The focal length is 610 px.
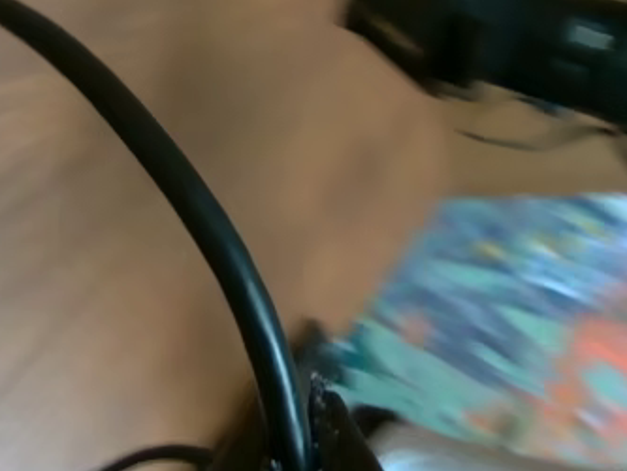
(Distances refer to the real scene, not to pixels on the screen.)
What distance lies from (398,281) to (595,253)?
1.246ft

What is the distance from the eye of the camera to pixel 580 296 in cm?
100.3

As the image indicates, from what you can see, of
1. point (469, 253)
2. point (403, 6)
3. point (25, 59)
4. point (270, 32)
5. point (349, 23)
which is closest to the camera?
point (403, 6)

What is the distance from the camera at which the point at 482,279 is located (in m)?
1.088

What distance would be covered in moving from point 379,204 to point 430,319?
1.569ft

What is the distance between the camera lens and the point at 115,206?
1.614 ft

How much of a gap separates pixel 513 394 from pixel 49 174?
1.029 m

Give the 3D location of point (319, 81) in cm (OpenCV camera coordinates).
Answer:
(0.6, -17.8, 70.2)

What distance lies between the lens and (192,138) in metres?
0.553

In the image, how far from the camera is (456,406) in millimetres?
1325

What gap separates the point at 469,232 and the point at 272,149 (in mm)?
516

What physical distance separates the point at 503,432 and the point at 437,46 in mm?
1173

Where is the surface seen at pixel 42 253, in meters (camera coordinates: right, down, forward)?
(-0.198, 0.013, 0.444)

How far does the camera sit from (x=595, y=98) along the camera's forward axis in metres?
0.290

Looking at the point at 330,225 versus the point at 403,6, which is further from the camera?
the point at 330,225

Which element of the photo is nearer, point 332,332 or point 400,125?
point 332,332

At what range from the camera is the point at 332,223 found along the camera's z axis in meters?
0.728

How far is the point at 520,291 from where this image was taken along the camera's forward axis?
105.9 centimetres

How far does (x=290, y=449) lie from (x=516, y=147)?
899 mm

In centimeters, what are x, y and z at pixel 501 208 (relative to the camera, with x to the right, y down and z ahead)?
(30.1, -4.5, 98.1)

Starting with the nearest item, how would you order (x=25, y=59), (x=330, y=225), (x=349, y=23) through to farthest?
(x=349, y=23) < (x=25, y=59) < (x=330, y=225)

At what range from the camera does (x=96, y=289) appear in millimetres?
481

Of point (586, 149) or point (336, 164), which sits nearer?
point (336, 164)
